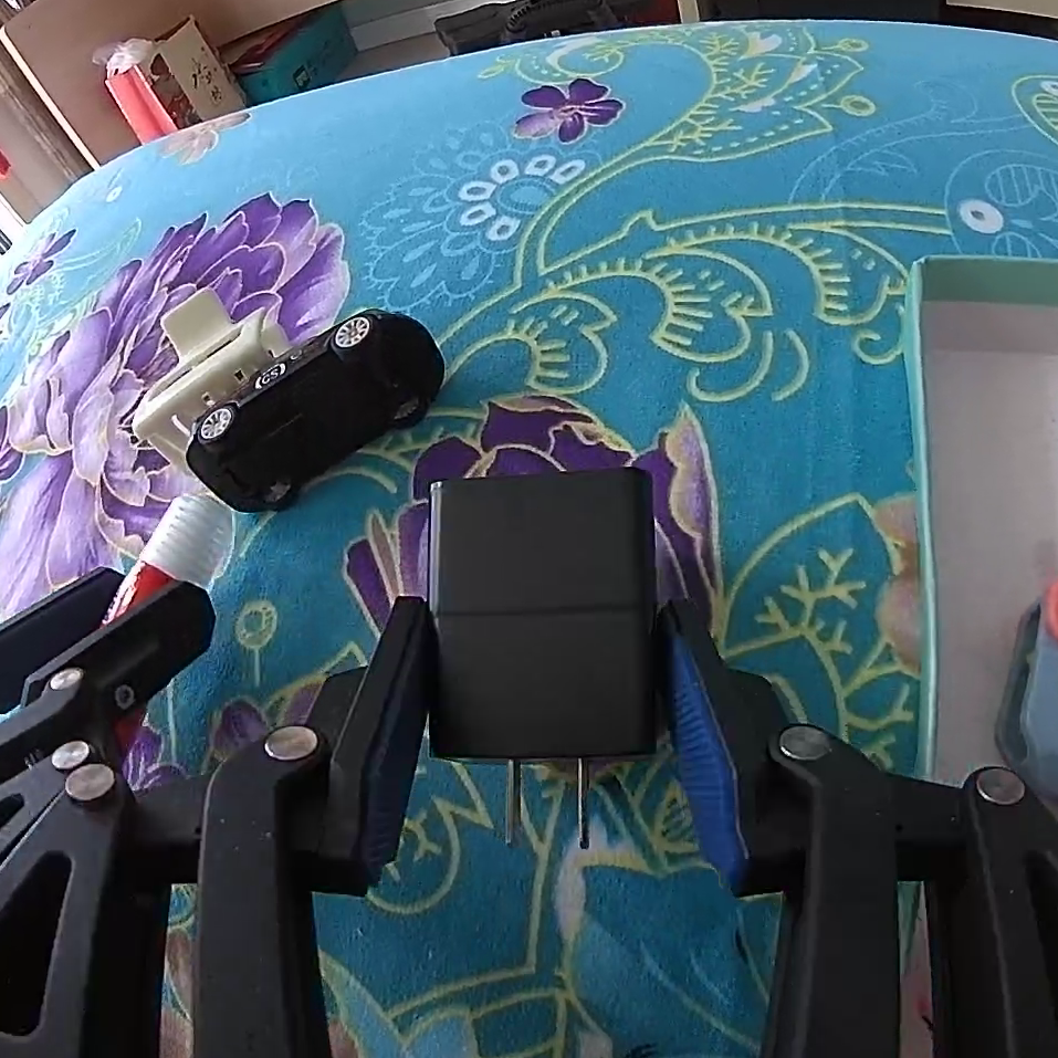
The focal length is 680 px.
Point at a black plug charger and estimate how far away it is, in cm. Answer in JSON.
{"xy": [544, 573], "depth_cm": 11.3}
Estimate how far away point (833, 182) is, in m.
0.19
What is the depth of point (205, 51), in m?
1.09
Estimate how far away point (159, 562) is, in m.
0.14
